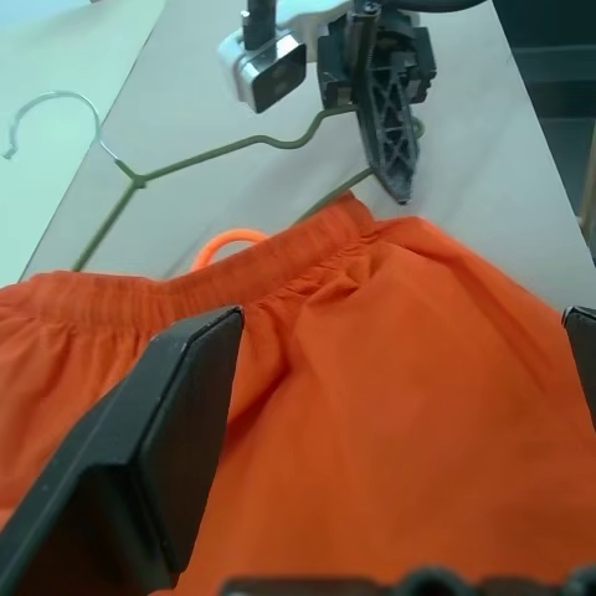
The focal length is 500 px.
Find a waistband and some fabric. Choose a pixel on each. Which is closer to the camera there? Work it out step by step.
Waistband: at (61, 297), depth ≈ 26.4 cm
Fabric: at (411, 427), depth ≈ 22.1 cm
Compare the depths: 22.1 < 26.4
Closer to the camera: fabric
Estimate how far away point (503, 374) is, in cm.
22.8
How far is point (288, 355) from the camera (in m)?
0.26
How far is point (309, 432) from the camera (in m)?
0.23
